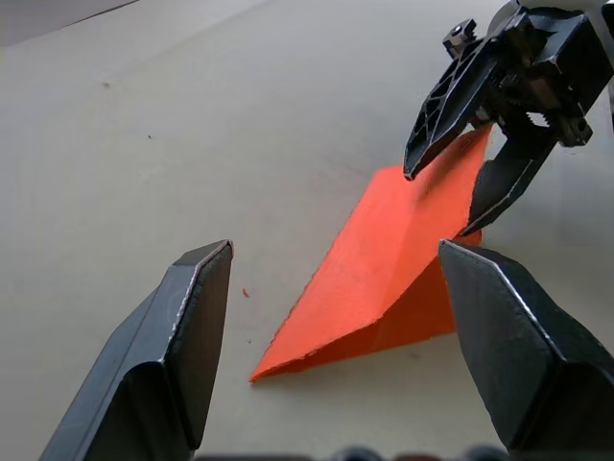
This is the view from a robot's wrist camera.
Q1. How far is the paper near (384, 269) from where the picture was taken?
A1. Close to 17.1 cm.

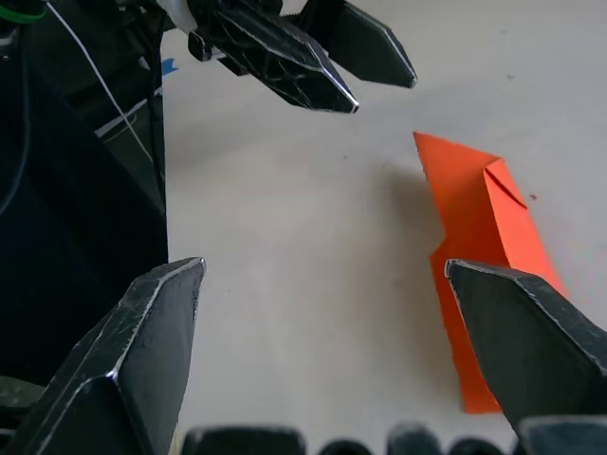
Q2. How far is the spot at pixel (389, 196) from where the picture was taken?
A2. Close to 23.3 cm.

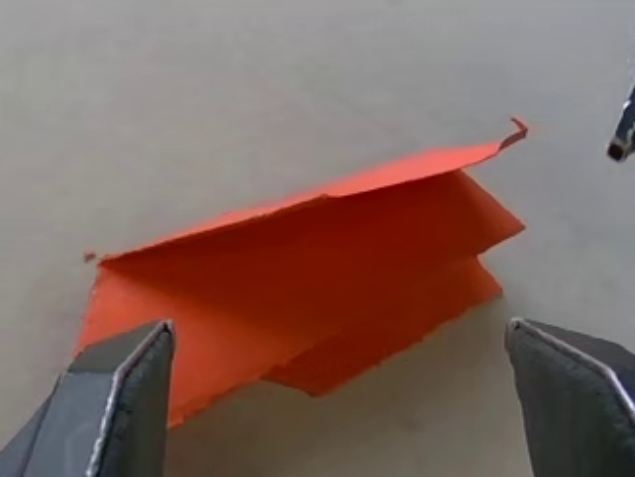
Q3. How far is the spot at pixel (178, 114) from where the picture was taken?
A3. Close to 23.0 cm.

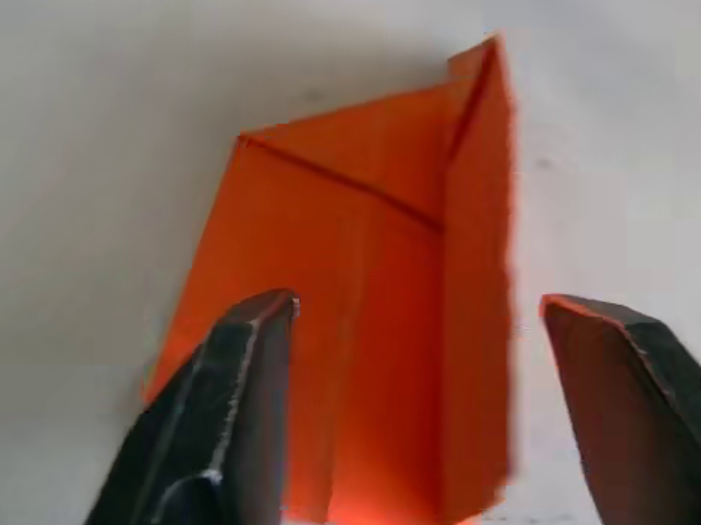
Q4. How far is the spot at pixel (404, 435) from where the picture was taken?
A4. Close to 11.6 cm.

